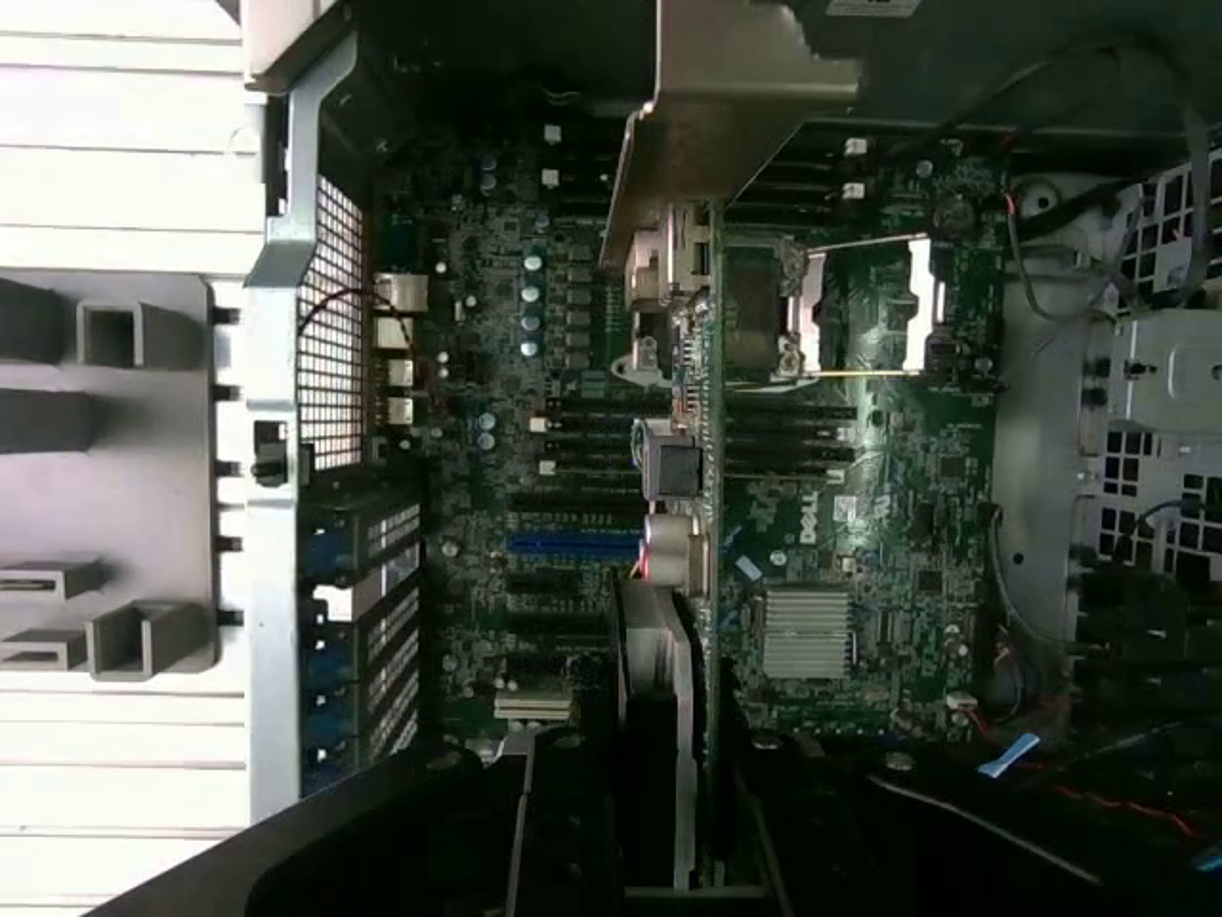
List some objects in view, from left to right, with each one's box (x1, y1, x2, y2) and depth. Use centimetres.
green computer motherboard: [378, 141, 1004, 747], 37.3 cm
silver heat sink: [764, 586, 852, 680], 37.7 cm

